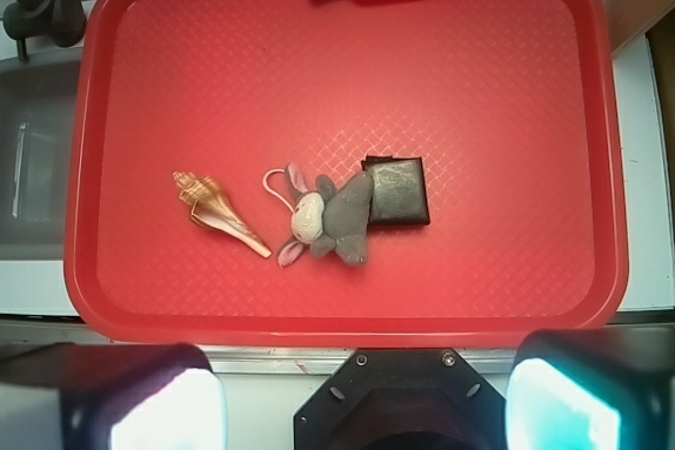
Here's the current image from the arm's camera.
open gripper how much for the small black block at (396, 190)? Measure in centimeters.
roughly 3.8 cm
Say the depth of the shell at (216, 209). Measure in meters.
roughly 0.275 m
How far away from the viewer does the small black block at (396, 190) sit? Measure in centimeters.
roughly 27.0 cm
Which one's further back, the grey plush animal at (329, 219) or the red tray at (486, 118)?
the red tray
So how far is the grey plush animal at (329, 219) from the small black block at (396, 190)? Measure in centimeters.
roughly 5.3 cm
